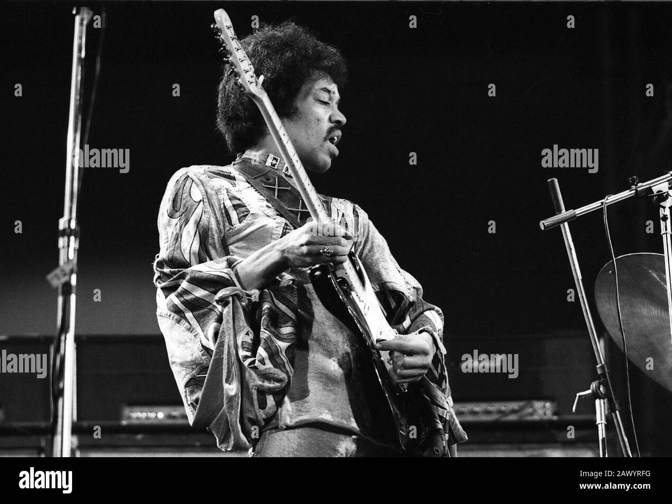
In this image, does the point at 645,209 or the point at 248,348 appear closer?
the point at 248,348

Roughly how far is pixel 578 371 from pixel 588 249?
0.39m

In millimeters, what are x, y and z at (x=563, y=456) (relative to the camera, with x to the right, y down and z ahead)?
(696, 625, 2921)

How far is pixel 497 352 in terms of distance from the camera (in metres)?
2.98

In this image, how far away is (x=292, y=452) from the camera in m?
2.50

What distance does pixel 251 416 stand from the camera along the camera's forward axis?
2.47m

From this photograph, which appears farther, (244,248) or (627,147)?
(627,147)

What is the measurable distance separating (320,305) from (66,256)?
906 millimetres

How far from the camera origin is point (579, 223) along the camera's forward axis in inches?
119

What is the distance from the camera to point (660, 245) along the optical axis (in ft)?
9.90

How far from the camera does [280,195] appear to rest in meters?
2.63

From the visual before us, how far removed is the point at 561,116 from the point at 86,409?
1.76 metres

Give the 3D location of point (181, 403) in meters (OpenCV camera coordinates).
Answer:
(-0.47, 0.46, 2.93)

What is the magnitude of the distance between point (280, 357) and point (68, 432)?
0.81 m

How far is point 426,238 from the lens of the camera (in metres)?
2.99

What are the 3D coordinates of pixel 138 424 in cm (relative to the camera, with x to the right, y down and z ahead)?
(-61, 53, 293)

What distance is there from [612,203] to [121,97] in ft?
5.23

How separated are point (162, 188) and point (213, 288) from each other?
1.93 ft

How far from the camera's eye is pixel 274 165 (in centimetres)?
266

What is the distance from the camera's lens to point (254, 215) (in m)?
2.60
